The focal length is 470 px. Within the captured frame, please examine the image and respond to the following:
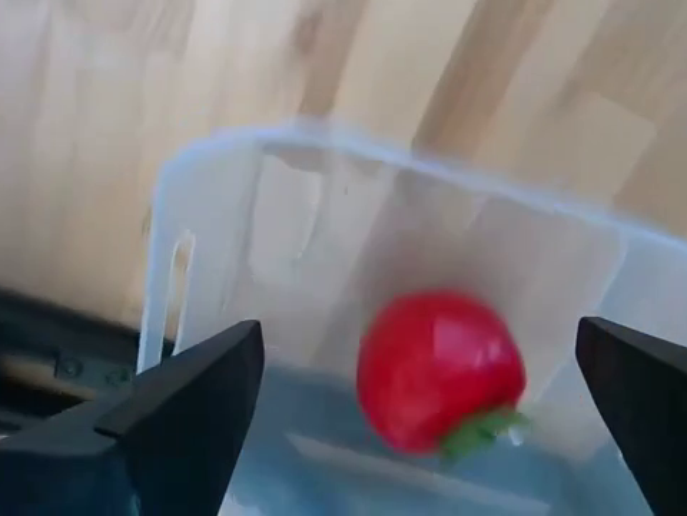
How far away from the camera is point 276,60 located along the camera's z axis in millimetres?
179

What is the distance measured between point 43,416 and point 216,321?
0.324 ft

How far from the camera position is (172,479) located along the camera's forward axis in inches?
2.88

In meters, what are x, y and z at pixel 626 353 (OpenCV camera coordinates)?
(0.053, 0.018, 0.083)

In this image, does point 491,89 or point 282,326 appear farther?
point 282,326

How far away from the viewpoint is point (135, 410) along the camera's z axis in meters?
0.066

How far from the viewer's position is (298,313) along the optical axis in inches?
8.99

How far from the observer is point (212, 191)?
203 millimetres

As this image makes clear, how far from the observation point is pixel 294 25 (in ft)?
0.569

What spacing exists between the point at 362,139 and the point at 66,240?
140 millimetres

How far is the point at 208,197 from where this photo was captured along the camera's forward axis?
204 mm

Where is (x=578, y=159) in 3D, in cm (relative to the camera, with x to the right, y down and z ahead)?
(10.1, -4.2, 19.2)

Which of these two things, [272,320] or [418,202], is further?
[272,320]

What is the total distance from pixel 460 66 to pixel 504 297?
109 mm

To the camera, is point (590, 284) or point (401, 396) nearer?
point (401, 396)

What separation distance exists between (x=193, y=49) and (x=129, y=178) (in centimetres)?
6.1

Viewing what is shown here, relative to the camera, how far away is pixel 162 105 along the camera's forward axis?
0.188m
